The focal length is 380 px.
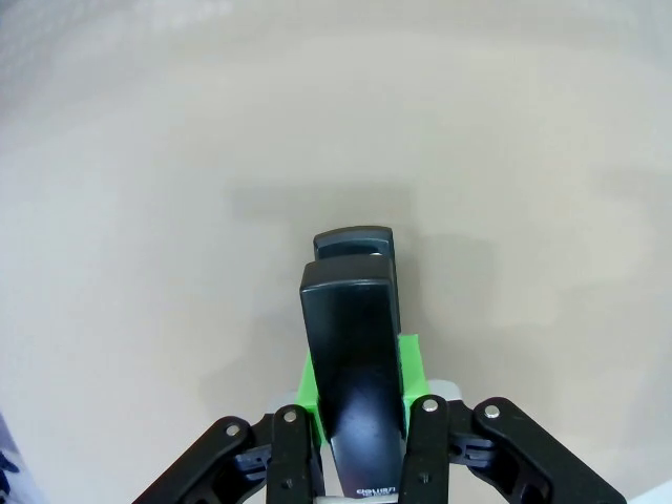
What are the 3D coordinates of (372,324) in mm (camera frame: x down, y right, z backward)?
(20, 10, -111)

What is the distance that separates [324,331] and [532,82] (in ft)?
0.48

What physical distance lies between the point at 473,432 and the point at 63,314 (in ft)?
0.70

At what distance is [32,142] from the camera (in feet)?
0.53

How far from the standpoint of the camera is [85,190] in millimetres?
165

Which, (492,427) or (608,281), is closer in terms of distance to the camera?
(492,427)

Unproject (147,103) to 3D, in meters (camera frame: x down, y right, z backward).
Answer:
(-0.074, -0.091, -0.157)

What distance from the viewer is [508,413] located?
0.309 feet

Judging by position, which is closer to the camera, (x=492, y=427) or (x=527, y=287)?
(x=492, y=427)

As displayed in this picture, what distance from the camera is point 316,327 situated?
11.2 cm

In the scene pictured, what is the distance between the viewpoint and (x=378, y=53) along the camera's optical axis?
151mm

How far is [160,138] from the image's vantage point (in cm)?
16.0

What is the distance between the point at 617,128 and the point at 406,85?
0.12m

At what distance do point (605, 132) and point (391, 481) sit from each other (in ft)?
0.62

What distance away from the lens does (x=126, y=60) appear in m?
0.15

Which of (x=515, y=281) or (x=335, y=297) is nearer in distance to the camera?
(x=335, y=297)

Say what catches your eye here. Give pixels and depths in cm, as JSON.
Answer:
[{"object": "stapler", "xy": [352, 316], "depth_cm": 11.0}]

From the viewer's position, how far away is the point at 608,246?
0.535 ft
